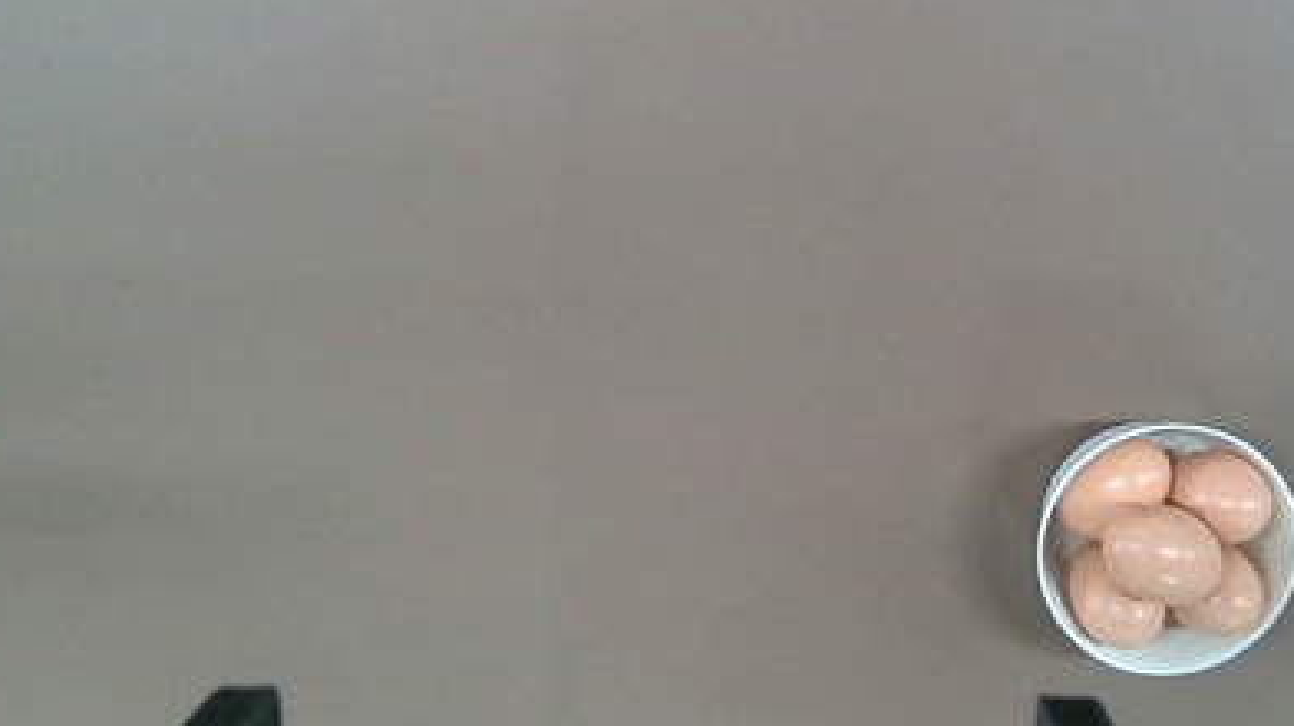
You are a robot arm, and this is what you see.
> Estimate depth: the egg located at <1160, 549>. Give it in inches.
21.7 in
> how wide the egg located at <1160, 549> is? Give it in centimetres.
4.9 cm
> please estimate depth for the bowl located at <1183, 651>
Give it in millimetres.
586 mm
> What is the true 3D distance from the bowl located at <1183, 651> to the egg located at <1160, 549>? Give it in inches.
2.7 in
